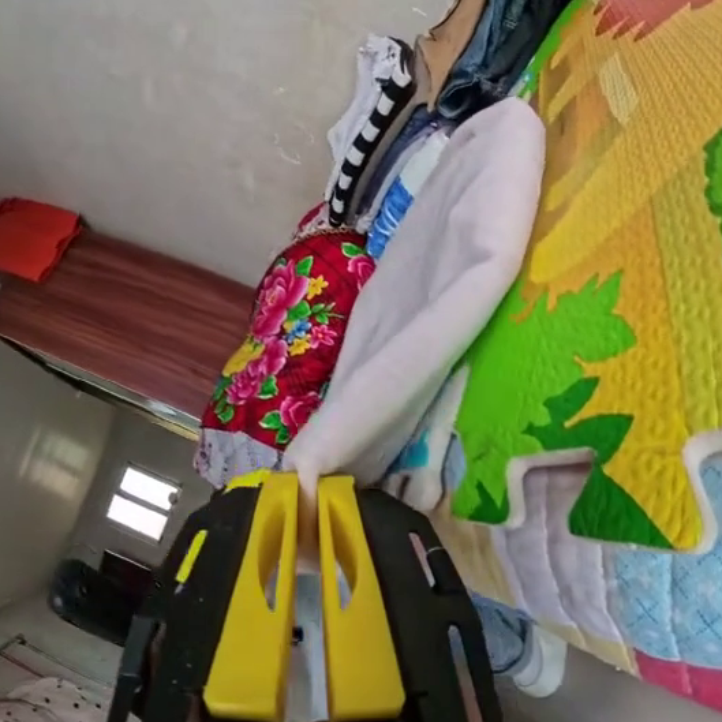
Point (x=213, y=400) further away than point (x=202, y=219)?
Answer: no
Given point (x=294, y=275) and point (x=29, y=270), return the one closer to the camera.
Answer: point (x=294, y=275)
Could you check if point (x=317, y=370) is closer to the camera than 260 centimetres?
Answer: yes
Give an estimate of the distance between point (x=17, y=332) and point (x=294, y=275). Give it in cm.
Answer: 169 centimetres
